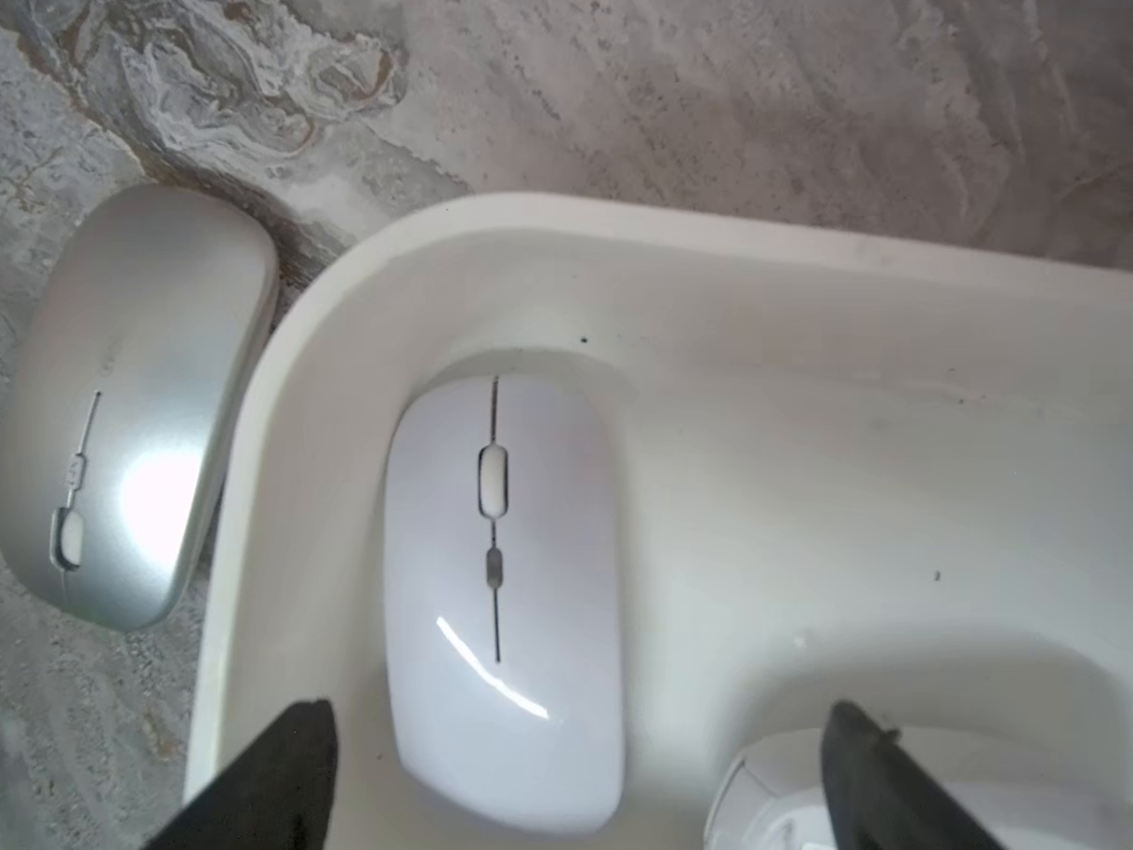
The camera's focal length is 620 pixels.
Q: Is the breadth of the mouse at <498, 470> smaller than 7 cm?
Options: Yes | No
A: Yes
